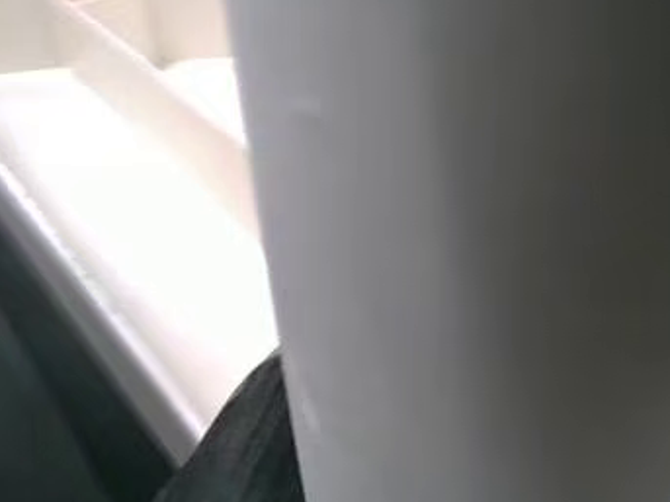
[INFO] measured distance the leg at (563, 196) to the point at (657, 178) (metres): 0.006
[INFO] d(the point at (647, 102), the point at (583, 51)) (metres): 0.005
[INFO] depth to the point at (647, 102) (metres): 0.043
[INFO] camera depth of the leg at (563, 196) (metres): 0.047
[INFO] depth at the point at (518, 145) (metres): 0.046
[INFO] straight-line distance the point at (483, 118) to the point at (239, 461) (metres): 0.035
